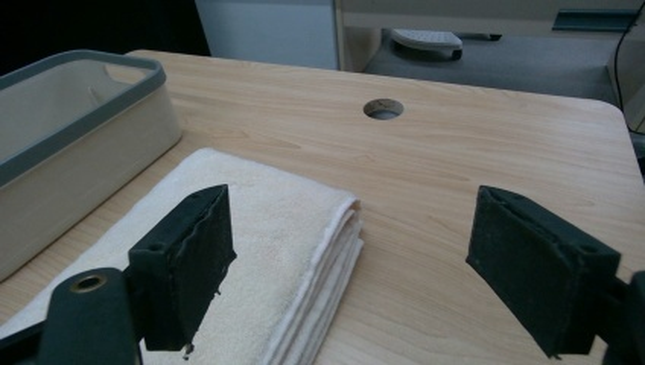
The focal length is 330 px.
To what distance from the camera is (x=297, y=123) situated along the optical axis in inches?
15.81

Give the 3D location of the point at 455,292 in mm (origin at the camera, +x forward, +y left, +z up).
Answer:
(228, -93, -76)

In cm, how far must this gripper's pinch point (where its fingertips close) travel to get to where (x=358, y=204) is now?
12.7

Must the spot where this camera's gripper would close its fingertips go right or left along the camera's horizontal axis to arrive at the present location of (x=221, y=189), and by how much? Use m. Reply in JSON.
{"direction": "left", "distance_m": 0.037}

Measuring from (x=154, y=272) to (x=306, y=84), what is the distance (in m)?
0.44

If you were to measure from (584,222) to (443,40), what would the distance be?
1.72m

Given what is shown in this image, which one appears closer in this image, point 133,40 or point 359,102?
point 359,102

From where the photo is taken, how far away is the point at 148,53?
637 mm

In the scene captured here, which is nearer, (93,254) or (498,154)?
(93,254)

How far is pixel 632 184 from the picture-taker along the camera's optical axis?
281 mm

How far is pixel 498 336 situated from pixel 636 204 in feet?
0.58

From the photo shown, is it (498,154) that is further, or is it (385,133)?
(385,133)

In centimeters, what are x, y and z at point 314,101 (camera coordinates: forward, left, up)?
(43.6, 0.9, 10.9)

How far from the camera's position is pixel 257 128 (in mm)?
403

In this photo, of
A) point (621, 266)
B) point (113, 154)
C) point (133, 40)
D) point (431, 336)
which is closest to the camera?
point (431, 336)

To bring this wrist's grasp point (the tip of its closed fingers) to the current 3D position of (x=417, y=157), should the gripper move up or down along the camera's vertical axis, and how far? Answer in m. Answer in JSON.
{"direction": "up", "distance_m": 0.035}

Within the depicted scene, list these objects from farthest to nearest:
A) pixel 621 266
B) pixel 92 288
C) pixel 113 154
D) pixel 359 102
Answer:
1. pixel 359 102
2. pixel 113 154
3. pixel 621 266
4. pixel 92 288

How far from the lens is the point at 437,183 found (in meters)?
0.31

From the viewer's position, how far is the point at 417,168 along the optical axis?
32.3cm

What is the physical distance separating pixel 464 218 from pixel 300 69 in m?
0.35

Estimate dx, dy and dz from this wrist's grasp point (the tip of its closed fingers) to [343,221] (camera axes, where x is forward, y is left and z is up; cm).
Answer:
(11.0, -0.6, -1.7)

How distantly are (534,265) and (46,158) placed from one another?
13.30 inches

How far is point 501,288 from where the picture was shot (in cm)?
8.3

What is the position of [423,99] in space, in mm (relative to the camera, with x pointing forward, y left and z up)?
(413, -129, 105)

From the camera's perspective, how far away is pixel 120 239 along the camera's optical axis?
9.15 inches

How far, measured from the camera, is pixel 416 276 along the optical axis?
0.24m

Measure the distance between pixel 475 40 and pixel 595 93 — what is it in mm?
714
